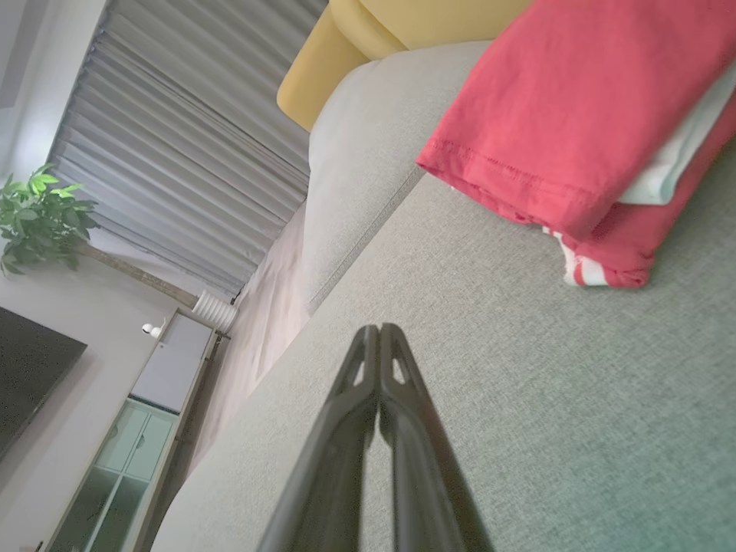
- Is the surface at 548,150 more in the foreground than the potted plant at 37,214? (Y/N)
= Y
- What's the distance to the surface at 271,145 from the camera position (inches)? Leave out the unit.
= 140.1
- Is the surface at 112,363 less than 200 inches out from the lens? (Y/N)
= Y
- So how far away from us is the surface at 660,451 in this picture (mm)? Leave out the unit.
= 111
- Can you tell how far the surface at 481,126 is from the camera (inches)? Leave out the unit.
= 8.6
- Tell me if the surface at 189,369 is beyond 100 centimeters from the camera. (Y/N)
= Y
